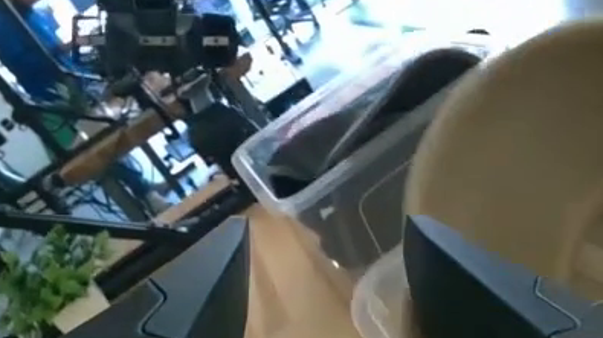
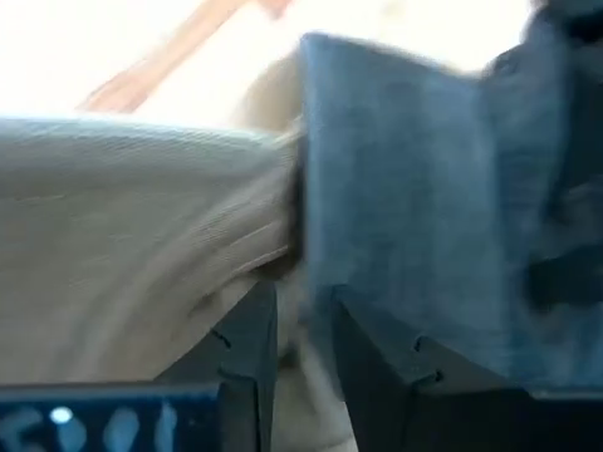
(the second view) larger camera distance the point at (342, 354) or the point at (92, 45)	point at (92, 45)
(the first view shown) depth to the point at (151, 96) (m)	1.7
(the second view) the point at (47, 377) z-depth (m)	0.1
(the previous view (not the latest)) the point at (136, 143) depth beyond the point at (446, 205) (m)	1.4
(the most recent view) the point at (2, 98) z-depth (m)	0.1
